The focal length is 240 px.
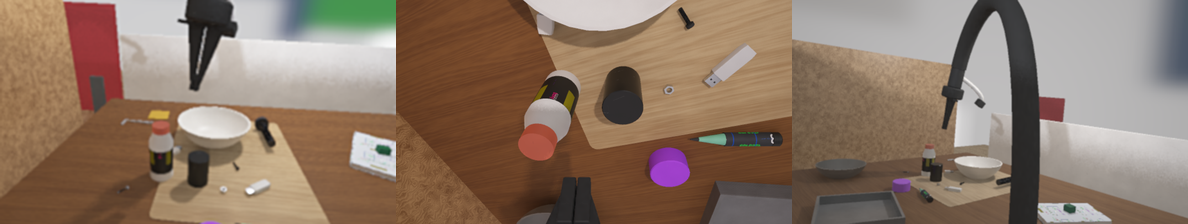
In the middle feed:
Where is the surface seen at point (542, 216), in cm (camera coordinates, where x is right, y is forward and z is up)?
(-9.3, 43.9, -18.8)

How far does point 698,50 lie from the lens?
0.245 meters

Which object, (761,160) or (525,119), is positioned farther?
(761,160)

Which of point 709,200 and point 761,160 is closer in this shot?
point 761,160

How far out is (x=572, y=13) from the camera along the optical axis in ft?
0.648

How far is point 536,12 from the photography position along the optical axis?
0.241m

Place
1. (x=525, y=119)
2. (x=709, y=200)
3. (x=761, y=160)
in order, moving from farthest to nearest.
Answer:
(x=709, y=200)
(x=761, y=160)
(x=525, y=119)

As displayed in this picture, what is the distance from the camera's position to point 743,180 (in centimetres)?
34.2

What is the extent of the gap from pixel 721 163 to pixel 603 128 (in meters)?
0.167

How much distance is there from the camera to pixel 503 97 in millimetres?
305

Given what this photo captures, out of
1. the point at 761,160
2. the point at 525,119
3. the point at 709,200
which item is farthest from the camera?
the point at 709,200

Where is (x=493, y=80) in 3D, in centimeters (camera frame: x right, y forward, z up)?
(-12.2, 29.2, 3.9)

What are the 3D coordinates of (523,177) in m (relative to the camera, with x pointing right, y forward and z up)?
(-0.113, 0.391, -0.105)

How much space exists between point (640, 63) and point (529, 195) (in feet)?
0.966

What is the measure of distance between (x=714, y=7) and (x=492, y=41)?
0.746 feet

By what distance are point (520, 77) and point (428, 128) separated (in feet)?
0.585

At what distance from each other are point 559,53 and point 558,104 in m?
0.070

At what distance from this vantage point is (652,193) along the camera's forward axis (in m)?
0.378

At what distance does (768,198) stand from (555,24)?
0.347 metres

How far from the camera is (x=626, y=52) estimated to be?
25.4 cm

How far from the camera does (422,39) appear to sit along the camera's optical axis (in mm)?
272

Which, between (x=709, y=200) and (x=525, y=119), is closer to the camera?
(x=525, y=119)

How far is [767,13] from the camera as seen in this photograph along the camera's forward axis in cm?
21.9
